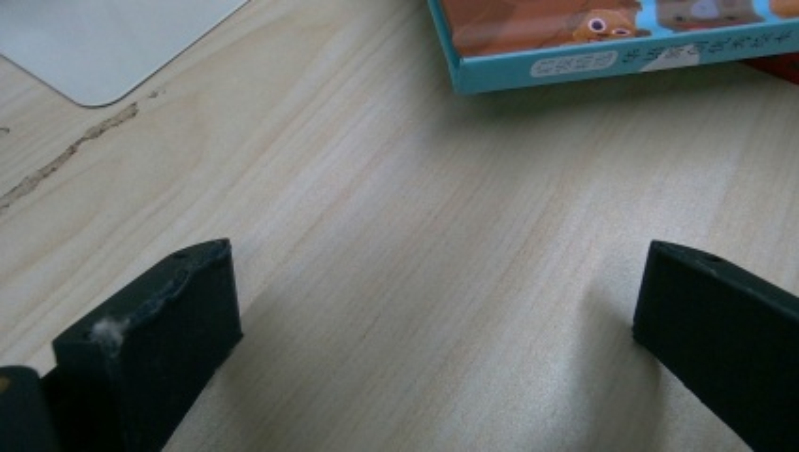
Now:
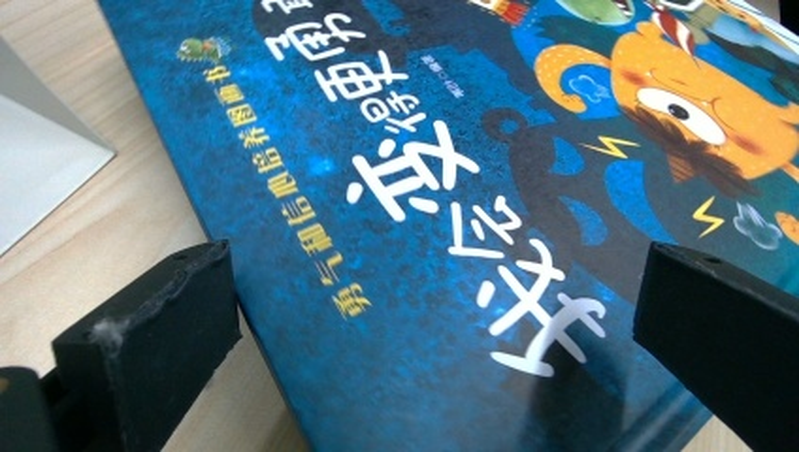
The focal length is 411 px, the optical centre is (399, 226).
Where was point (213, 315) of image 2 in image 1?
on the gripper
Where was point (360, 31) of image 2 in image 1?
out of view
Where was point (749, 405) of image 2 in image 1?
on the gripper
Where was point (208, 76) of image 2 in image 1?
out of view
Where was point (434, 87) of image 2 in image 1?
out of view
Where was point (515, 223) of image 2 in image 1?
out of view
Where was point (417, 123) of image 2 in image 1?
out of view
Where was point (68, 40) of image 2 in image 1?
out of view
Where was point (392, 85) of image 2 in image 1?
out of view
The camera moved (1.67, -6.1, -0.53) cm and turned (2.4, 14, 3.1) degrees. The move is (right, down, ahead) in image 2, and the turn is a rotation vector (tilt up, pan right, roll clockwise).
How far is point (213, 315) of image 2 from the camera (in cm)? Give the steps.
Same point in image 1: it moves with the camera, so can't triangulate
Depth: about 7.4 cm
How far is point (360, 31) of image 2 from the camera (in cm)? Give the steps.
Same point in image 1: out of view, so can't triangulate
Depth: about 16.2 cm
